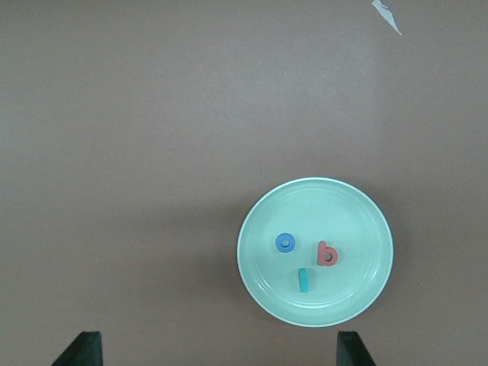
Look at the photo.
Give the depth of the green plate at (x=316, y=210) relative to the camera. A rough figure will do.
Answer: The distance between the lens and the green plate at (x=316, y=210) is 52 centimeters.
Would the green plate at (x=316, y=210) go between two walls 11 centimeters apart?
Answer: No.
